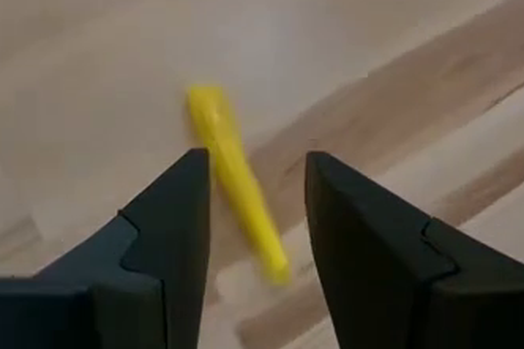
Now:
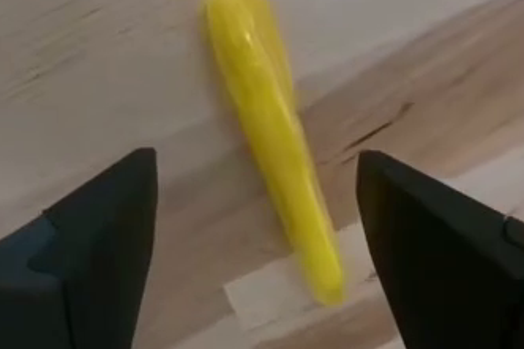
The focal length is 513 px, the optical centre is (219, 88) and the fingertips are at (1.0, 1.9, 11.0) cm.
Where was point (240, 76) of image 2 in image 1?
[214, 140]
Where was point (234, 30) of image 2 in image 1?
[207, 113]
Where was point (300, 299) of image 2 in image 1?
[262, 287]
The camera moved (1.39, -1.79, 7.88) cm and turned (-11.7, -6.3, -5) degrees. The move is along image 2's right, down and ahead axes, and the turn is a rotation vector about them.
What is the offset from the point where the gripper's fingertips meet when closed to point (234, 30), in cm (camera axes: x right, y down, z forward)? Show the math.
In image 1: (207, 113)
Lens distortion: small
With the camera's turn undone = (207, 113) rotated by (11.7, 6.3, 5) degrees = (266, 9)
Parallax in x = 266 - 234 = 32 px
Pixels from centre = 266 - 219 = 47 px
Depth = (focal length × move right - pixels from centre × move ahead) / parallax = (513 × 1.39 - 47 × 7.88) / 32 = (713.07 - 370.36) / 32 = 342.71 / 32 = 10.7 cm
Right of the camera = (x - centre x) × depth / focal length = (234 - 219) × 10.7 / 513 = 0.3 cm
Down from the camera = (y - centre y) × depth / focal length = (30 - 88) × 10.7 / 513 = -1.2 cm
From the fingertips = (right, down, depth) - fingertips = (0.3, -1.2, 10.7) - (1.0, 1.9, 11.0) = (-0.7, -3.1, -0.3) cm
If I closed now, would that point be between the fingertips? no
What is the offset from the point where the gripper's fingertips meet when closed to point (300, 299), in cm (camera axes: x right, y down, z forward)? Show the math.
In image 1: (262, 287)
Lens distortion: small
With the camera's turn undone = (262, 287) rotated by (11.7, 6.3, 5) degrees = (303, 181)
Parallax in y = 181 - 299 = -118 px
Pixels from centre = 181 - 88 = 93 px
Depth = (focal length × move down - pixels from centre × move ahead) / parallax = (513 × (-1.79) - 93 × 7.88) / (-118) = (-918.27 - 732.84) / (-118) = -1651.11 / (-118) = 14.0 cm
Right of the camera = (x - centre x) × depth / focal length = (300 - 219) × 14.0 / 513 = 2.2 cm
Down from the camera = (y - centre y) × depth / focal length = (299 - 88) × 14.0 / 513 = 5.8 cm
From the fingertips = (right, down, depth) - fingertips = (2.2, 5.8, 14.0) - (1.0, 1.9, 11.0) = (1.2, 3.9, 3.0) cm
If I closed now, would that point be between the fingertips? no
